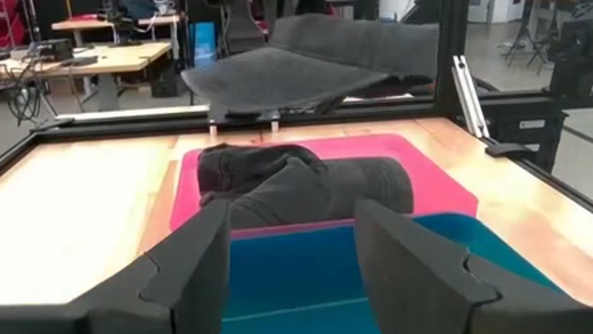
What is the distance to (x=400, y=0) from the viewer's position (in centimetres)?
337.8

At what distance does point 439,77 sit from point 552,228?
403 mm

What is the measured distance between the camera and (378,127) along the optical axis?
0.773 m

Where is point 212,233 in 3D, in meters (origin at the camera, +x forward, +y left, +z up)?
(0.083, 0.017, -0.013)

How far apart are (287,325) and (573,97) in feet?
2.502

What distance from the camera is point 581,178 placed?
2.446 m

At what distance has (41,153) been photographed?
0.703m

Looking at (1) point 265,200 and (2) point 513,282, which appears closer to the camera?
(2) point 513,282

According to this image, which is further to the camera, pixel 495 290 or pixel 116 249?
pixel 116 249

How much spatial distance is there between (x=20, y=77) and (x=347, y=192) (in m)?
2.147

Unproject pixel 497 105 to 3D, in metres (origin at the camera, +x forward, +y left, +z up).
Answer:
(0.804, -0.360, 0.111)

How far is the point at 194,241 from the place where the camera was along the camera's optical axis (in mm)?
79

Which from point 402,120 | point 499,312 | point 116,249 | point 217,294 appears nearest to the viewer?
point 499,312

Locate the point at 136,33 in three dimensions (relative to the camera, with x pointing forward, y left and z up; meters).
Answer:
(3.146, 1.226, 1.018)

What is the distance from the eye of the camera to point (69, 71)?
6.412 feet

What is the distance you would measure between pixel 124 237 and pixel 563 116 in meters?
0.792

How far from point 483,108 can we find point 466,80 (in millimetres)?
74

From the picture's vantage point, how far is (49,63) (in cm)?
210.9

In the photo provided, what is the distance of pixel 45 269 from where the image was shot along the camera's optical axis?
402 mm

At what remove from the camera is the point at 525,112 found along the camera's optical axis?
0.817 m

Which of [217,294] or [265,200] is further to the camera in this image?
[265,200]

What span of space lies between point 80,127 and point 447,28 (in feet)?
2.298

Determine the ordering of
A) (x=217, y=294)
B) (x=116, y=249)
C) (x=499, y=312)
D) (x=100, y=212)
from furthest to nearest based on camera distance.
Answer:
(x=100, y=212), (x=116, y=249), (x=217, y=294), (x=499, y=312)
